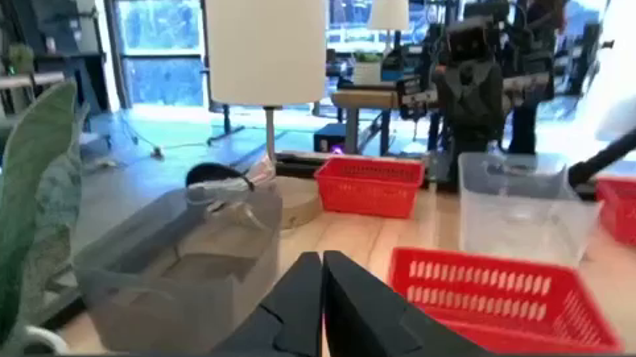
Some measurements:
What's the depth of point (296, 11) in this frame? 0.52m or so.
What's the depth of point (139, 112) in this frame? 5.26m or so.
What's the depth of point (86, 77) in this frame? 4.41m or so.
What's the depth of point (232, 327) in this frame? 0.33m or so.
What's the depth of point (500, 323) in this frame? 0.38m or so.
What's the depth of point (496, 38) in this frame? 0.57m or so.
